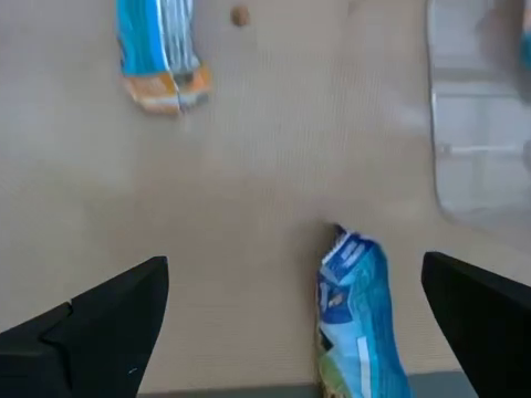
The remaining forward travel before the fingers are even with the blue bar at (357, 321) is 4.8 centimeters.
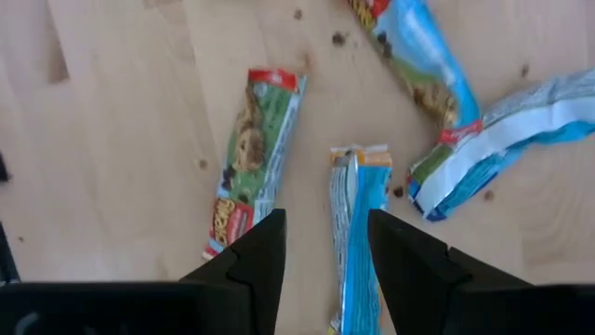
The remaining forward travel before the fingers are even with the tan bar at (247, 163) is 8.1 centimeters.
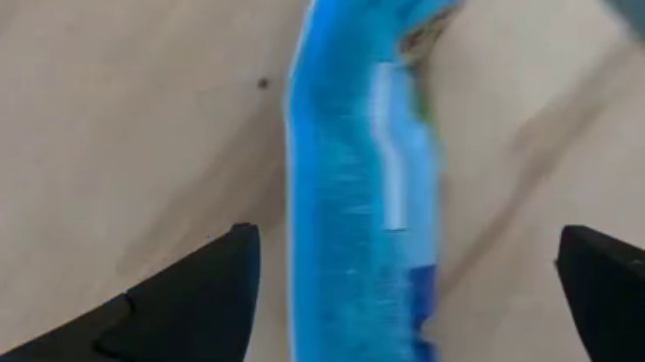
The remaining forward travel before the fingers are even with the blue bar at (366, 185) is 2.2 centimeters.
